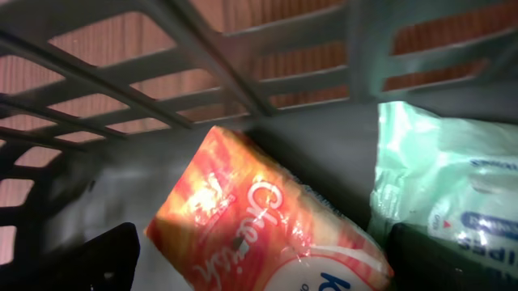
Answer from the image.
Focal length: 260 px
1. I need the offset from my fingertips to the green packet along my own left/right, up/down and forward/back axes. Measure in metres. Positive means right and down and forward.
(0.055, -0.026, -0.007)
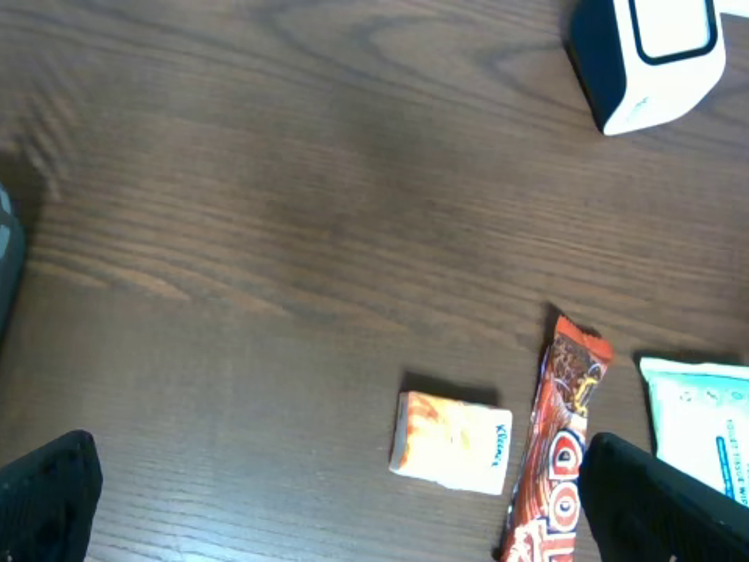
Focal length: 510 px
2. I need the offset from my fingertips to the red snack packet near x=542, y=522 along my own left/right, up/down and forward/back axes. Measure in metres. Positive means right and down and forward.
(0.135, 0.213, 0.156)
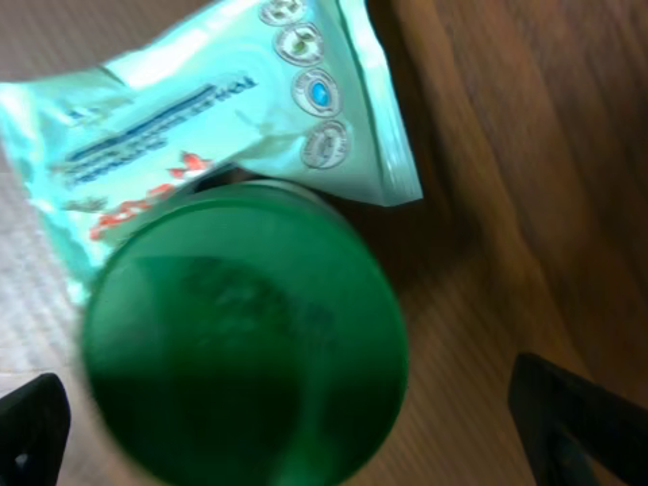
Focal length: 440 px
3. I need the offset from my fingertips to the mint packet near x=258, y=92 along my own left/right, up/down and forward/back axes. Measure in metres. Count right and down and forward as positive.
(-0.006, -0.058, 0.060)
